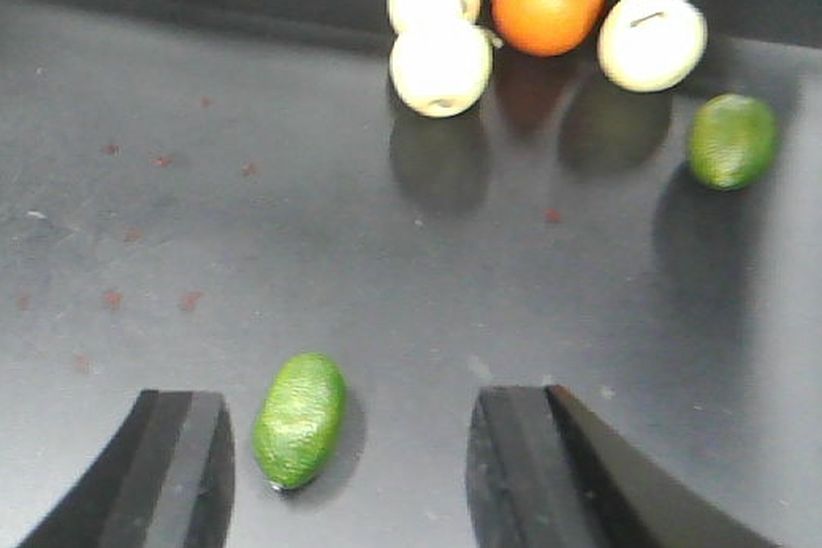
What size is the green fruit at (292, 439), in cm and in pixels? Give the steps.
True size: about 8.0 cm
Endpoints: (273, 484), (328, 358)
Size in the image = sqrt((328 - 273)^2 + (484 - 358)^2) = 137 px
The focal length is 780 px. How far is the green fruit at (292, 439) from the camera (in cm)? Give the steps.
Depth = focal length * true size / size in the image = 780 * 8.0 / 137 = 45.5 cm
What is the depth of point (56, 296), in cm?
56.3
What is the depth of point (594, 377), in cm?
51.7
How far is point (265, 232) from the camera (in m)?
0.599
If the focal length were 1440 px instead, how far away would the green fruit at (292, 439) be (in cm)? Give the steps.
Depth = focal length * true size / size in the image = 1440 * 8.0 / 137 = 84.1 cm
